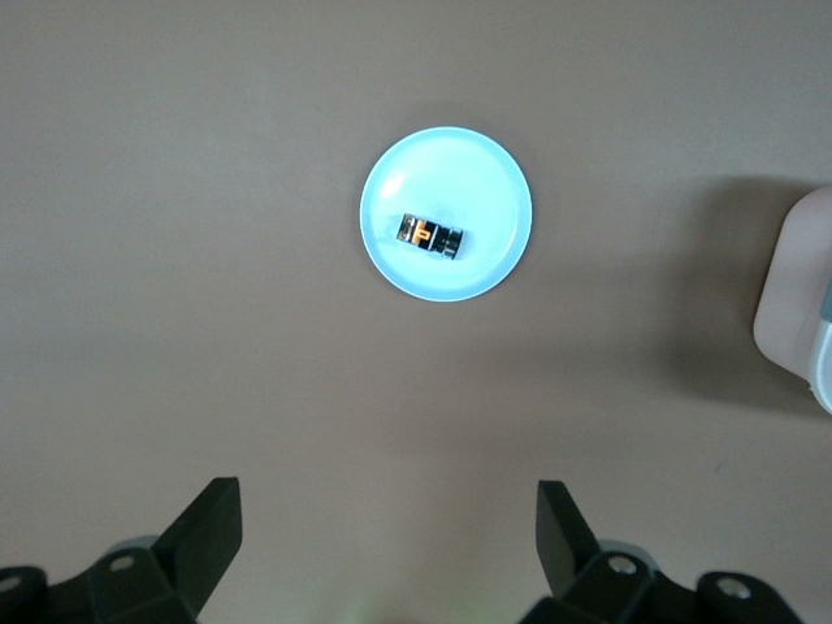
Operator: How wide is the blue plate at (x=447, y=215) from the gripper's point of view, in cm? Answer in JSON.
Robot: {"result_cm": 18.8}
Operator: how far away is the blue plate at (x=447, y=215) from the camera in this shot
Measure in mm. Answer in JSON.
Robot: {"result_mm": 558}
